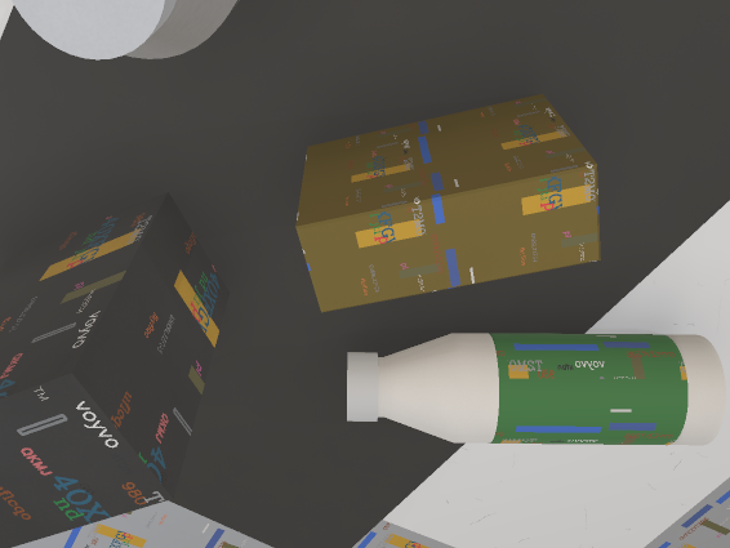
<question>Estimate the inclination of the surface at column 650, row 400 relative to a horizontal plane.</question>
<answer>around 29°</answer>
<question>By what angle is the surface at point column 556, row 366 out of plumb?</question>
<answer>around 29°</answer>
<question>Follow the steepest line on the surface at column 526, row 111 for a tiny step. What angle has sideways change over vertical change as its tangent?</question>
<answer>around 0°</answer>
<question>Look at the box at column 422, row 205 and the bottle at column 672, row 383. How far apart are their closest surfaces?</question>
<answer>around 0.055 m</answer>
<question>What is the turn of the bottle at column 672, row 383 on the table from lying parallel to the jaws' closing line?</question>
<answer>around 1°</answer>
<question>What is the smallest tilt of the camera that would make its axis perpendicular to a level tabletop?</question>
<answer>around 30°</answer>
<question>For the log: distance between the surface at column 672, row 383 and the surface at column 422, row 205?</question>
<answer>around 0.144 m</answer>
